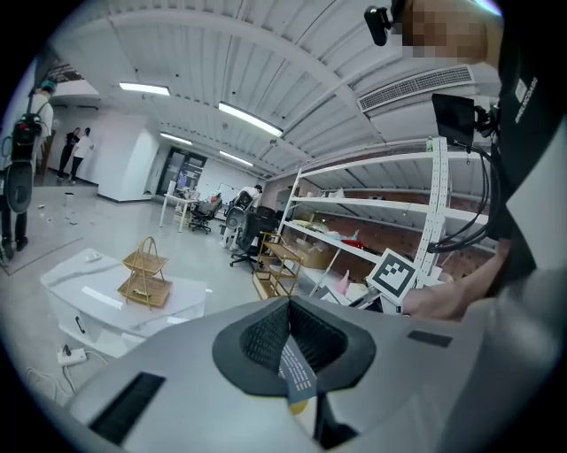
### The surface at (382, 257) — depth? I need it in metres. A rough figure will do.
0.2 m

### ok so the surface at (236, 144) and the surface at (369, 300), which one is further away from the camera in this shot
the surface at (236, 144)

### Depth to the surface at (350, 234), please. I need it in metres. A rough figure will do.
1.8 m

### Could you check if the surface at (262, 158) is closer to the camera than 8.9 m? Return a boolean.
true

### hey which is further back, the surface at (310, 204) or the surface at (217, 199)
the surface at (217, 199)

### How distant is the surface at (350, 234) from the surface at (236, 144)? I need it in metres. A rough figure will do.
4.4 m

